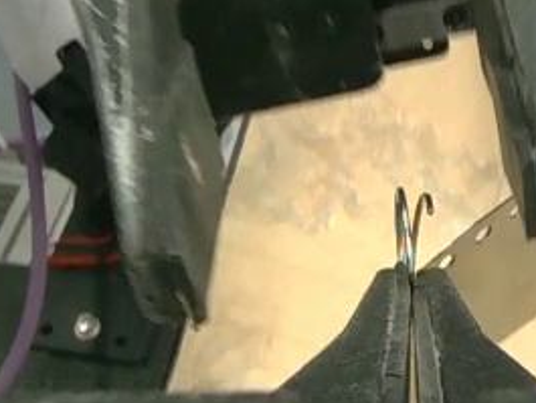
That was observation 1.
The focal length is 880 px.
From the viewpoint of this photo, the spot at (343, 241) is 21.8 inches away.
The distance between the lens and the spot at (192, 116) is 6.1 inches.
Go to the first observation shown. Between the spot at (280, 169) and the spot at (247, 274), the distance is 3.3 inches.
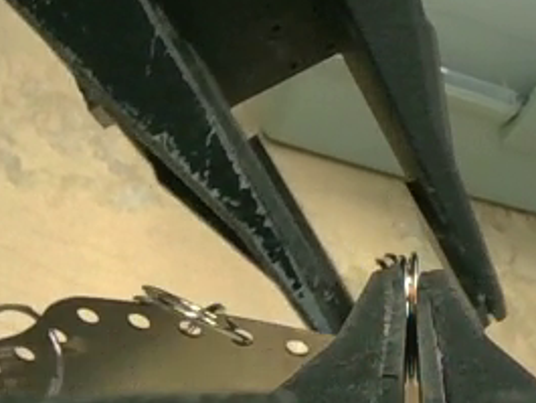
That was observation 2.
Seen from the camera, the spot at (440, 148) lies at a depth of 6.3 inches.
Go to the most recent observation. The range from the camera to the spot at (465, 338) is 4.0 inches.
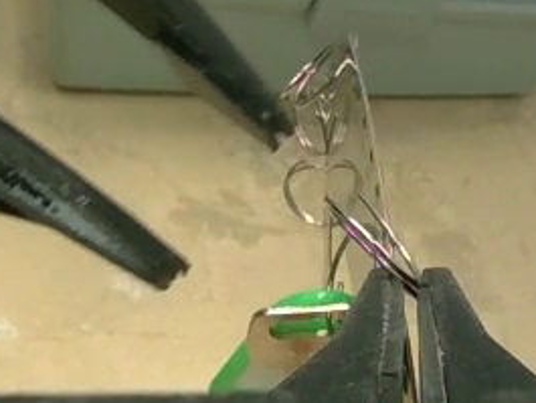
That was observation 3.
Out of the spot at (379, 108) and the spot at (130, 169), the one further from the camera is the spot at (379, 108).
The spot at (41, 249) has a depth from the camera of 21.1 inches.
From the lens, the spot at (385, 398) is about 3.5 inches away.
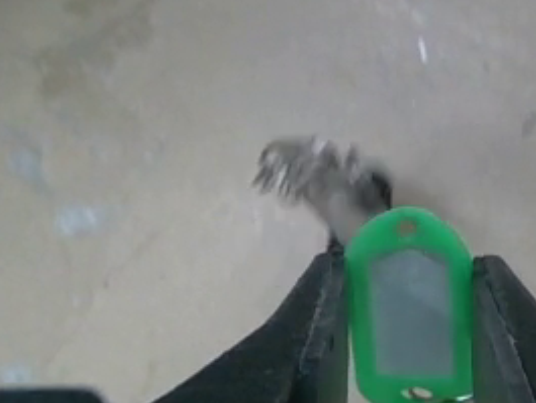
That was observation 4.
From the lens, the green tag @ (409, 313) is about 5.6 inches away.
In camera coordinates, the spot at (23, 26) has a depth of 16.4 inches.
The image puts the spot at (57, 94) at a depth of 15.9 inches.
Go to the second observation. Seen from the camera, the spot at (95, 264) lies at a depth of 21.4 inches.
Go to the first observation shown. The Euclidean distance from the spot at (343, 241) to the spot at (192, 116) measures 15.9 inches.
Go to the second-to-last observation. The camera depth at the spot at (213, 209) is 22.9 inches.
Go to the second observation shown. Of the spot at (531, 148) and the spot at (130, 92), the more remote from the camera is the spot at (531, 148).
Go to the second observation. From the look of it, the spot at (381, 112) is 6.7 inches from the camera.
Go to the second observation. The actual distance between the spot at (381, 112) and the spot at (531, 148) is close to 19.0 inches.
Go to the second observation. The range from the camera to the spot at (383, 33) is 6.0 inches.
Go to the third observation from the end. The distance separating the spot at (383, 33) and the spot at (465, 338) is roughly 2.7 inches.
